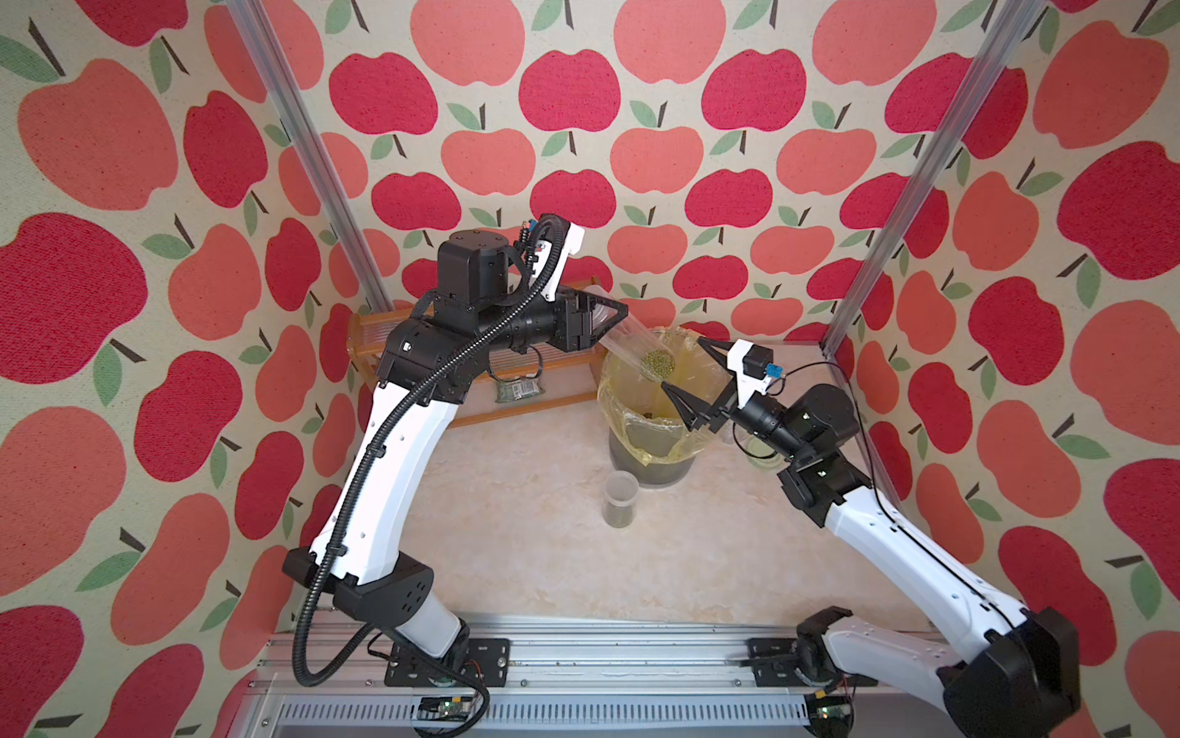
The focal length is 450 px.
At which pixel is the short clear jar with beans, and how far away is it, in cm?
(621, 500), 82.2 cm
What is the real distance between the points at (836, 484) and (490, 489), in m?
0.671
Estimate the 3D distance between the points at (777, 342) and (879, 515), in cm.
84.7
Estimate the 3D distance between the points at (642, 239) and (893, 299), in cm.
57.9
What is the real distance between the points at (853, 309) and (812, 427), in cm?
78.2
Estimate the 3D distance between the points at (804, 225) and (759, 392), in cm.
62.2
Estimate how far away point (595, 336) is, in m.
0.531
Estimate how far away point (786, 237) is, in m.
1.032
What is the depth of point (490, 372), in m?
0.511
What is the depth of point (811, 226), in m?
1.012
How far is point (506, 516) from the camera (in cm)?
92.6
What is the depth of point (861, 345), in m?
1.136
